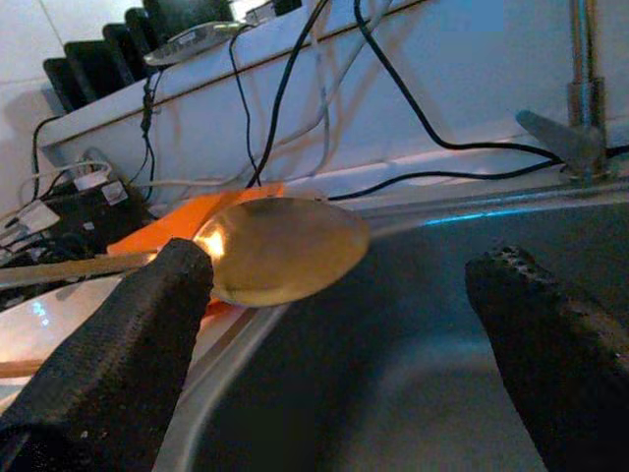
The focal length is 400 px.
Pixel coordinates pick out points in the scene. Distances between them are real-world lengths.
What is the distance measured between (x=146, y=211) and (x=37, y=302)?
0.406m

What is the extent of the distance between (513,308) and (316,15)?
0.417 metres

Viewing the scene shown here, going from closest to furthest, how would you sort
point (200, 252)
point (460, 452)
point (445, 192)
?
point (200, 252) < point (460, 452) < point (445, 192)

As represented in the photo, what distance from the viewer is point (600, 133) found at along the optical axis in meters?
0.339

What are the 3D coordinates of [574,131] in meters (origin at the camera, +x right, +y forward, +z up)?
(0.224, 0.331, 0.086)

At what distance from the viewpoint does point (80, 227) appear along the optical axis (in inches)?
25.87

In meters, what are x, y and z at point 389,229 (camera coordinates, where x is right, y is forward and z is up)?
(0.082, 0.418, 0.003)

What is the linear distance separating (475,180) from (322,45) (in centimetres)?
23.4

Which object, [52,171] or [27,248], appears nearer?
[27,248]

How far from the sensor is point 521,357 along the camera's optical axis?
0.257ft

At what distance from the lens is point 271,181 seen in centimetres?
58.4

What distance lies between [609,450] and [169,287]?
78 mm

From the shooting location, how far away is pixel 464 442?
0.351 m

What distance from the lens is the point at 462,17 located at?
1.263 ft

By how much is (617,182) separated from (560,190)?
0.145 ft

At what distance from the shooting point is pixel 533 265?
0.083 m

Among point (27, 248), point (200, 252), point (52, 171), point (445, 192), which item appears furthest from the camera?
point (52, 171)

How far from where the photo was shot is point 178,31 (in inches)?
23.85

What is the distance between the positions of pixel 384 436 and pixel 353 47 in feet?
1.287

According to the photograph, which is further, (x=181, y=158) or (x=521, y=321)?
(x=181, y=158)

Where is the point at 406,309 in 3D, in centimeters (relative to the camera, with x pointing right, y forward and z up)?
(10.1, 42.3, -8.4)

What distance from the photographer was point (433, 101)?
0.435m
